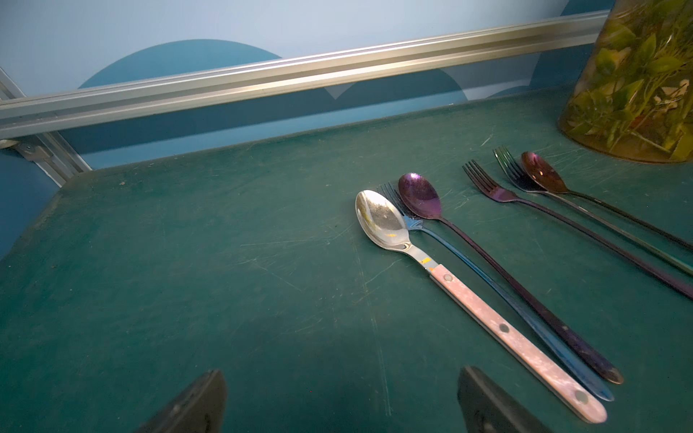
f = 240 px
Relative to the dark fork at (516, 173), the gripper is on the left.
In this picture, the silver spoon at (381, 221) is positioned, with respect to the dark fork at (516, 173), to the left.
